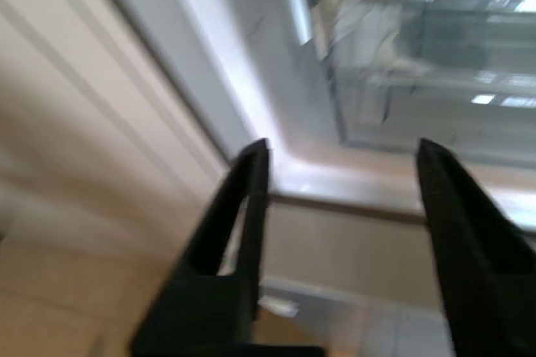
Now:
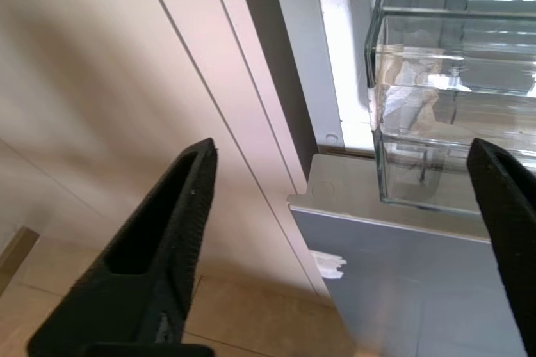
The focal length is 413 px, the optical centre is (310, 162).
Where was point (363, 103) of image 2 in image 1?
[292, 152]
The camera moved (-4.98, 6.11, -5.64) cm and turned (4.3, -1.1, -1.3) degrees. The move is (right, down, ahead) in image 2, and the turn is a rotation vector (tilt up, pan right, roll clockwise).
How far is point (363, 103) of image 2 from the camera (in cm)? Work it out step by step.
In image 1: (292, 152)
Lens distortion: small
Without the rotation = (292, 152) rotated by (-4.3, 1.1, 1.3) degrees = (300, 183)
Disparity in y = 183 − 103 = 80 px
Pixels from centre = 183 − 162 = 21 px
Depth = (focal length × move down − pixels from centre × move ahead) / disparity = (413 × 6.11 − 21 × (-5.64)) / 80 = (2523.43 − (-118.44)) / 80 = 2641.87 / 80 = 33.0 cm
